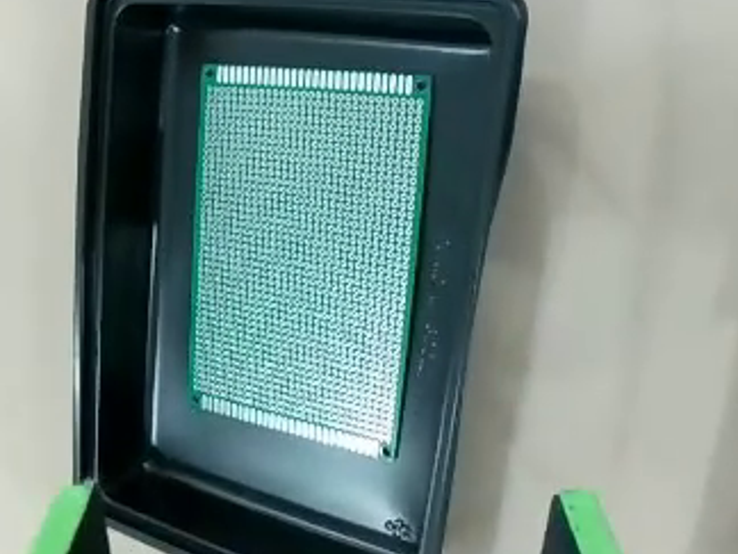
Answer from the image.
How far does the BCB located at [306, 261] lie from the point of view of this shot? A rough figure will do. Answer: 26 cm
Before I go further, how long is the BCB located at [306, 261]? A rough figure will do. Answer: 12 cm
